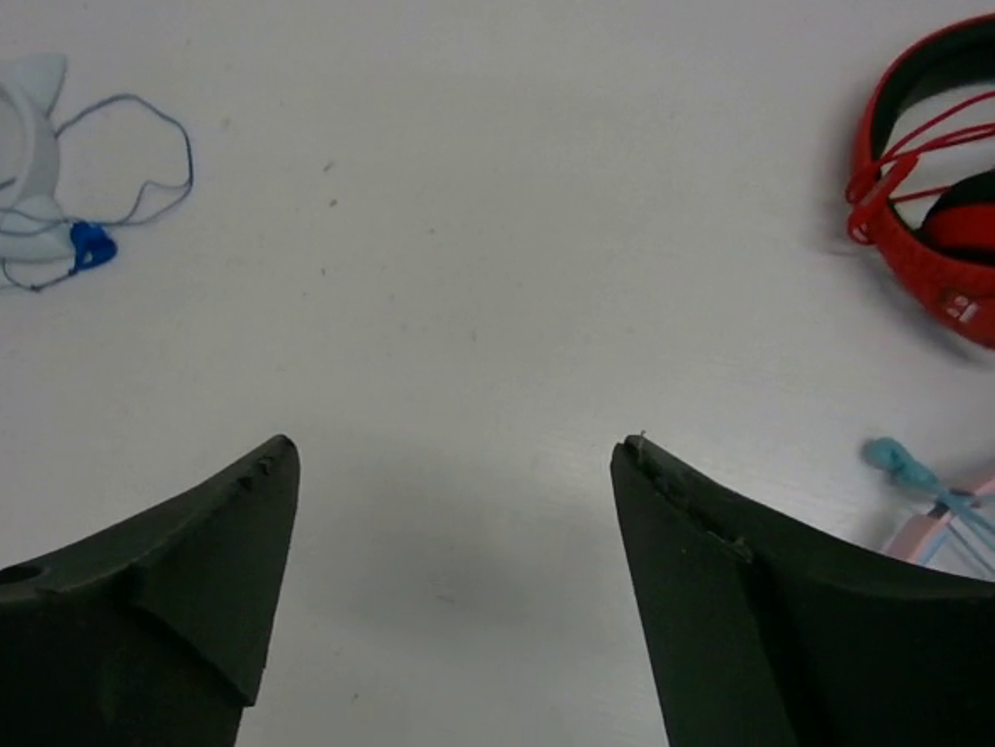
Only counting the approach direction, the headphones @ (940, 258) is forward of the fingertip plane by 0.146 meters.
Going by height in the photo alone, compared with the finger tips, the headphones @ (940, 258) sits higher.
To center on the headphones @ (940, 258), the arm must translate right.
